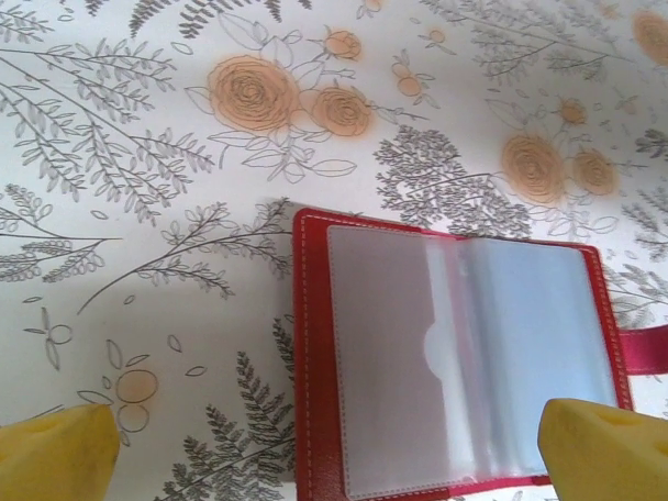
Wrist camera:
the red card holder seen at 322,497 depth along approach from the jaw tips: 2 cm
Cam-frame TCP up/down to face the red card holder seen at 322,497: down
gripper advance to level with the wallet seen at 437,341: 7 cm
required lateral move for the wallet seen at 437,341: right
